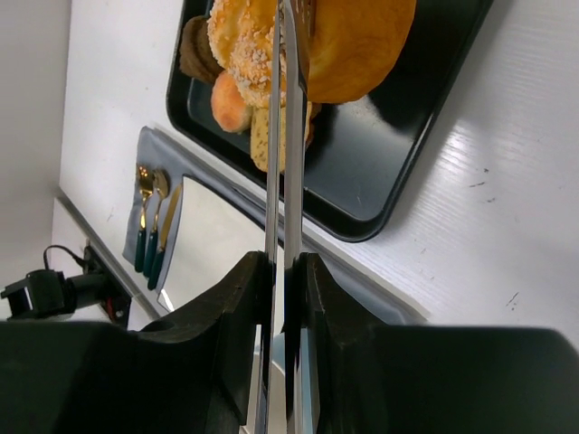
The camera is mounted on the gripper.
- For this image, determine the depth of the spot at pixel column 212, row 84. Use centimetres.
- about 40.3 cm
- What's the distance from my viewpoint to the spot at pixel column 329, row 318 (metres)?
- about 0.079 m
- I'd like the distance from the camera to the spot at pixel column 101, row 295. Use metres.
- about 0.663 m
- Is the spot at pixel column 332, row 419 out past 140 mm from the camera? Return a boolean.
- false
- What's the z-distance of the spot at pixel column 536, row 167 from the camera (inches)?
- about 9.2 in
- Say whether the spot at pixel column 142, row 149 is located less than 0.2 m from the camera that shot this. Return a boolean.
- false
